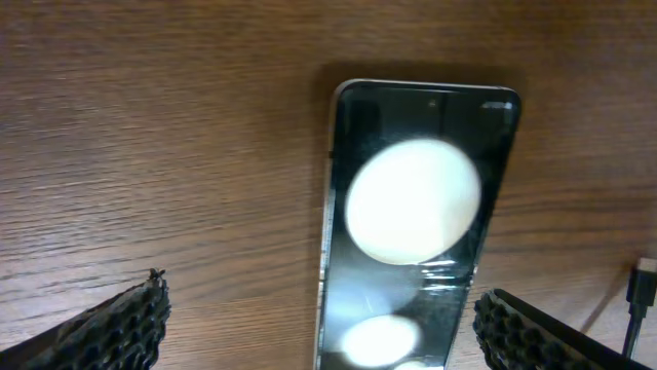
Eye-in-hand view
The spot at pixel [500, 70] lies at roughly 5.1 in from the camera.
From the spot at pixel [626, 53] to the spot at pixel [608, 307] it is 5.6 in.
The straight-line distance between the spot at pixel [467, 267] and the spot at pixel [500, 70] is 3.5 in.
